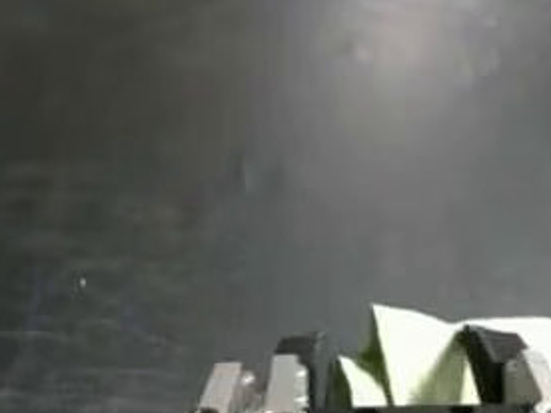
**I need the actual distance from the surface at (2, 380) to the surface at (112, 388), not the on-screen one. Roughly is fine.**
roughly 33 millimetres

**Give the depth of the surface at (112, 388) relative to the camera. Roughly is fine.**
roughly 225 millimetres

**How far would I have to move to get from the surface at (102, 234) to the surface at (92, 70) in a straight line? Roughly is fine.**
roughly 113 millimetres

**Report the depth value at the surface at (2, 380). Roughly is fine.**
roughly 223 millimetres

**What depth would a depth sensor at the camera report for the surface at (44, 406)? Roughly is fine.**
roughly 219 millimetres

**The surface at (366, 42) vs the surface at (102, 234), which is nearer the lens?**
the surface at (102, 234)

